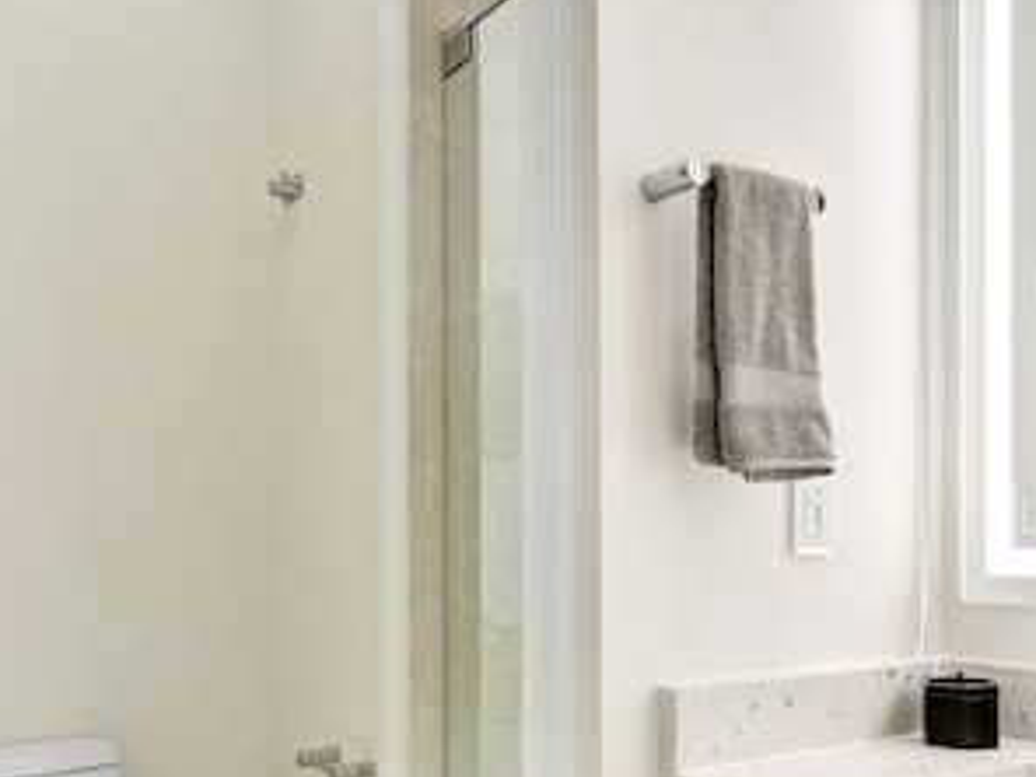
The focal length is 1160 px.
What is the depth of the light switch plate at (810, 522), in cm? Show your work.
Endpoints: (810, 478), (810, 558)
True size ≈ 11.1 cm
Apparent size = 558 - 478 = 80 px
Depth = focal length · true size / apparent size = 1160 · 11.1 / 80 = 160.9 cm
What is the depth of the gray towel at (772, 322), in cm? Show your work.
Endpoints: (762, 170), (762, 480)
True size ≈ 38.8 cm
Apparent size = 480 - 170 = 310 px
Depth = focal length · true size / apparent size = 1160 · 38.8 / 310 = 145.2 cm
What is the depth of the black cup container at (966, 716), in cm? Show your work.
Endpoints: (921, 711), (1000, 711)
True size ≈ 10.7 cm
Apparent size = 1000 - 921 = 79 px
Depth = focal length · true size / apparent size = 1160 · 10.7 / 79 = 157.1 cm
